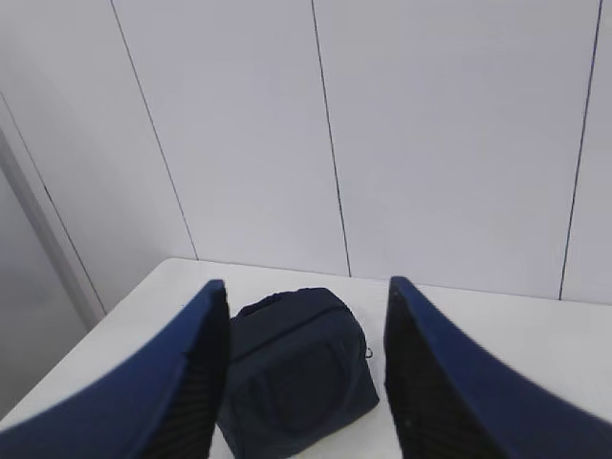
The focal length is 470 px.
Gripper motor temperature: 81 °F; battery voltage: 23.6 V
- 60 in — is the spot at (492,344) closer than that to the camera?
- yep
- whether the spot at (142,40) is farther from the viewer than the spot at (222,238)
- nope
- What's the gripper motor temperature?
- 81 °F
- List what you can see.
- A crumpled dark navy item of cloth, a white surface, pale wall panels and two dark gripper fingers.
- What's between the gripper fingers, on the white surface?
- A folded dark navy cloth item
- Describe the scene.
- A dark, bunched-up piece of fabric lies on a plain white surface, with pale panels with dark seams standing behind it. Two blurry black gripper fingers reach in from the bottom of the view. The rest of the surface looks empty.
- What's the depth of the point at (297,374) in this frame? No need to be exact.
- about 23 in
